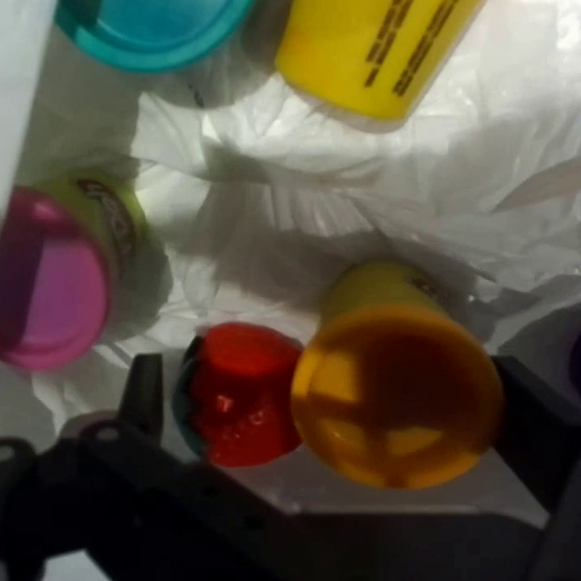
Could a parallel gripper set to 80 mm close around the orange lid @ [397, 388]? True or false?
Answer:
True
The orange lid @ [397, 388] — depth (mm)? No need to be exact.
Answer:
145 mm
